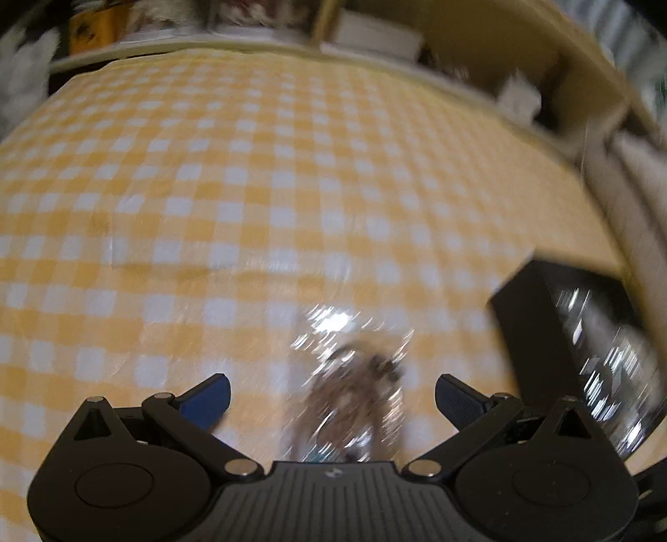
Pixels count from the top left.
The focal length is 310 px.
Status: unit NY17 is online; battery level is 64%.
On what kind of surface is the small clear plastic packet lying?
A yellow and white checked cloth.
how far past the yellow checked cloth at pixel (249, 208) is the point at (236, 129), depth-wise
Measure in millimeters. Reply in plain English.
In this image, the point at (236, 129) is behind the yellow checked cloth at pixel (249, 208) by roughly 38 mm.
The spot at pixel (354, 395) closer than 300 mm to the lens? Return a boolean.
true
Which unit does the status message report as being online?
The status message reports that unit NY17 is online.
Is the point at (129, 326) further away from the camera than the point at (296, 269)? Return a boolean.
false
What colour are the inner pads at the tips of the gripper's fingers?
Dark blue.
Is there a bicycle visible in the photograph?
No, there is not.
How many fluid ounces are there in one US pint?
16 US fluid ounces.
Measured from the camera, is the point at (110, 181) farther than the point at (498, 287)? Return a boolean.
false
